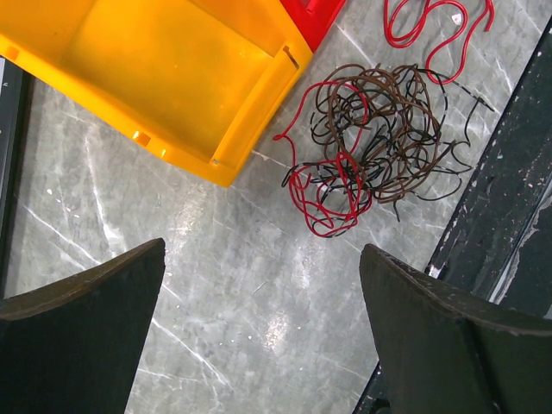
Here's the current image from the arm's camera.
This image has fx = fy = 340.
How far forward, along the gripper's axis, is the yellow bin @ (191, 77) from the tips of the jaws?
The yellow bin is 17.4 cm ahead.
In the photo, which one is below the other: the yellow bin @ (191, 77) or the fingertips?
In the photo, the fingertips are below the yellow bin @ (191, 77).
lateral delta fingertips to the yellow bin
My estimate is 6.5 cm to the left.
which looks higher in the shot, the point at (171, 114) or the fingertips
In the shot, the point at (171, 114) appears higher than the fingertips.
